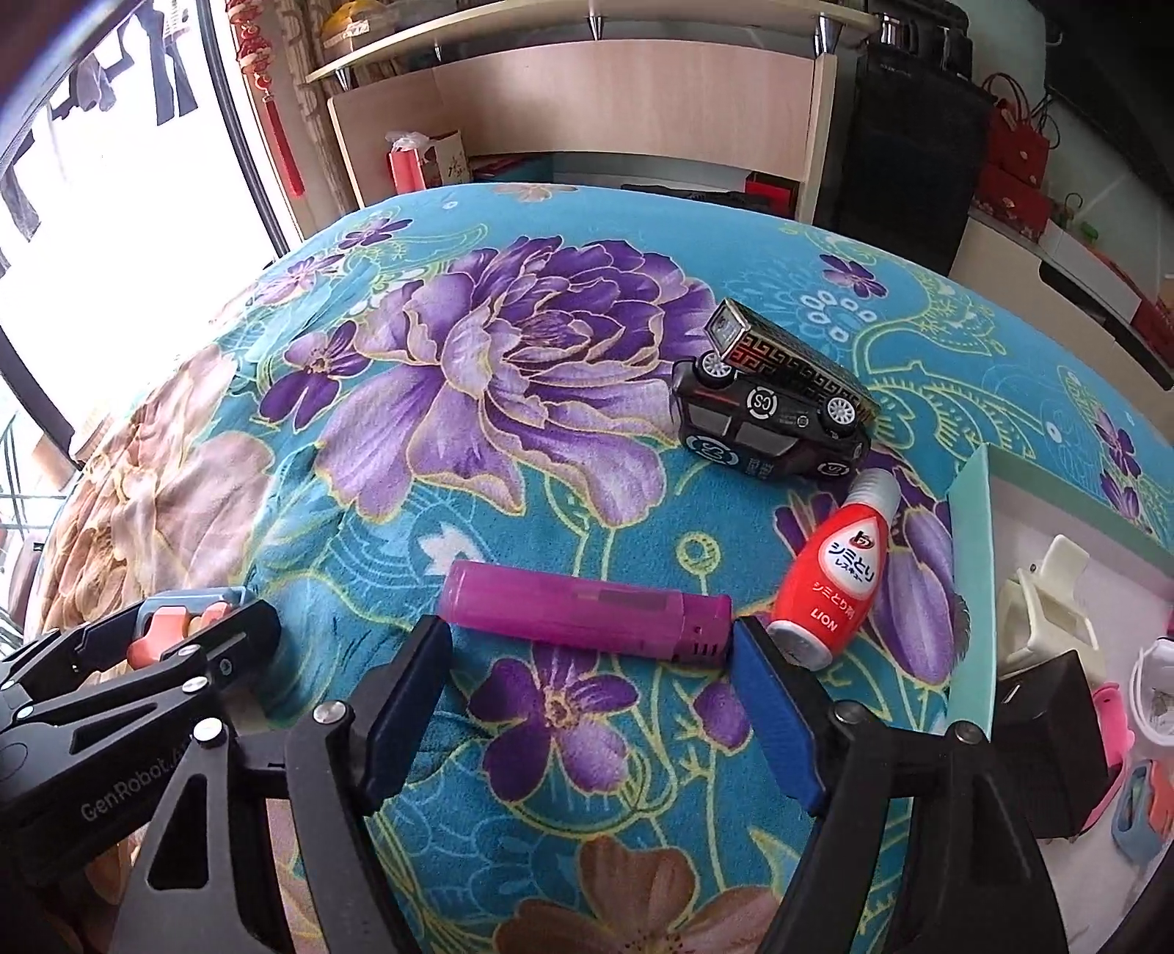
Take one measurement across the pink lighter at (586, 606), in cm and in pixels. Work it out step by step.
Physical size ≈ 1.9 cm
Opposite edges: (580, 650), (590, 579)
Apparent size = sqrt((590 - 580)^2 + (650 - 579)^2) = 72 px
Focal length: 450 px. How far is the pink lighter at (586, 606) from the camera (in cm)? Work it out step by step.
Depth = focal length * physical size / apparent size = 450 * 1.9 / 72 = 11.9 cm
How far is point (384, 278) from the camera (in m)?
0.25
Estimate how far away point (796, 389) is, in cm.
13.8
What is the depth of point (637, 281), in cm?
21.8
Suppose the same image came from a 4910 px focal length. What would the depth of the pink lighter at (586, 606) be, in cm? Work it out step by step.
Depth = focal length * physical size / apparent size = 4910 * 1.9 / 72 = 129.6 cm
